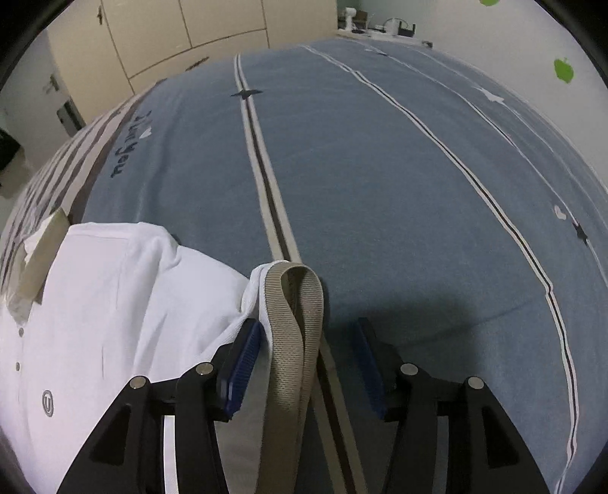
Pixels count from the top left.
[request] Point to the bedspread, then give the depth in centimetres.
[reply] (x=380, y=171), 17.2 cm
[request] Which is further into the scene, the surface at (x=174, y=190) or the surface at (x=336, y=448)?
[reply] The surface at (x=174, y=190), by depth.
[request] Taking depth into account, what's the distance between the surface at (x=470, y=308) and the surface at (x=478, y=257)?
[reply] Close to 4.1 cm.
